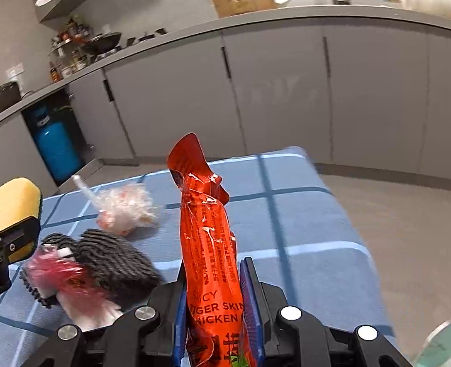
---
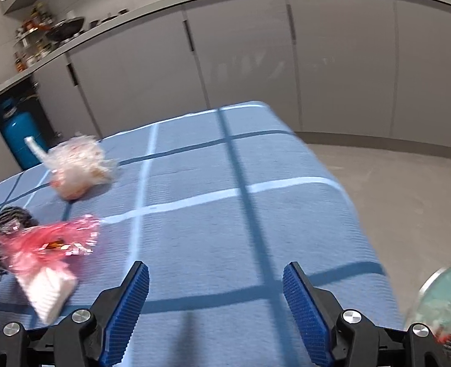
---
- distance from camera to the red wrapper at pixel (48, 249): 0.182 m
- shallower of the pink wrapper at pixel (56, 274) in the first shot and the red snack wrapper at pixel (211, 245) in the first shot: the red snack wrapper
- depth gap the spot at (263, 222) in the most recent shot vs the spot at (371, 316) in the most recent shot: 0.080 m
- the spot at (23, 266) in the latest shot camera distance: 0.178 m
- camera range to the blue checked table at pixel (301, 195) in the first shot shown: 0.329 m
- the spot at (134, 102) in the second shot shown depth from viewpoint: 1.277 m
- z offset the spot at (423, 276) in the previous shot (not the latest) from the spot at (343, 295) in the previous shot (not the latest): 0.421 m
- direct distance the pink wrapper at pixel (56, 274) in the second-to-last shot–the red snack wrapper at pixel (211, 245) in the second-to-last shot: 0.200 m
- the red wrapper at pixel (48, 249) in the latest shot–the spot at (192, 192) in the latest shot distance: 0.150 m
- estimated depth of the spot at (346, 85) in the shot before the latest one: 0.878 m
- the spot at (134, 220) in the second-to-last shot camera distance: 0.302 m
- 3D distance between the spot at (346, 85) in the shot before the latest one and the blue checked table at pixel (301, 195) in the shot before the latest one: 0.779 m
